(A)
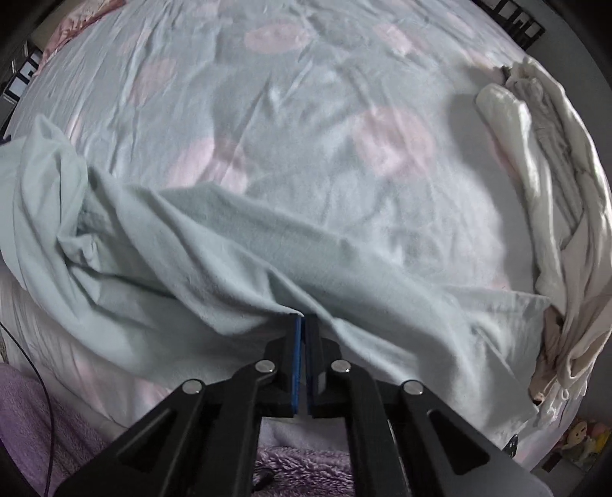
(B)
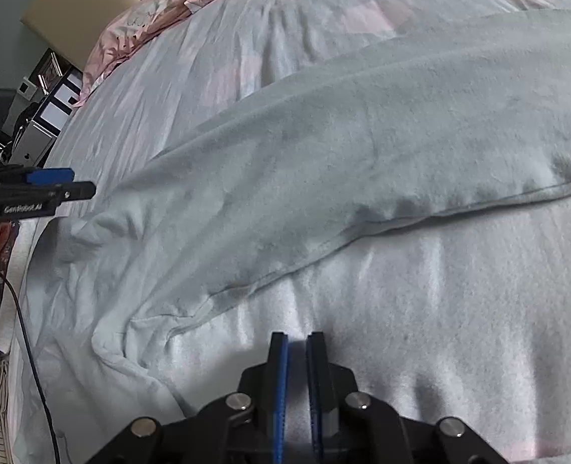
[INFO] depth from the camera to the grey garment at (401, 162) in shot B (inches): 4.5
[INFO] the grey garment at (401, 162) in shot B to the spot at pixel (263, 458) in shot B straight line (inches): 4.4
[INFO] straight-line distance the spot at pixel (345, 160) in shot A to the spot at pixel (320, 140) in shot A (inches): 0.9
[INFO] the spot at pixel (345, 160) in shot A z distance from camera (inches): 6.1
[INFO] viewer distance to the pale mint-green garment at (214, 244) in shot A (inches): 4.9
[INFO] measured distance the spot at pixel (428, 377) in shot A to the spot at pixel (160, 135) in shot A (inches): 10.9
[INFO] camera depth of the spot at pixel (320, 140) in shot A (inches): 6.1
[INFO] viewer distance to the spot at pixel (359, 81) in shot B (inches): 6.2
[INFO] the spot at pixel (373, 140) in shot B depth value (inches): 5.8
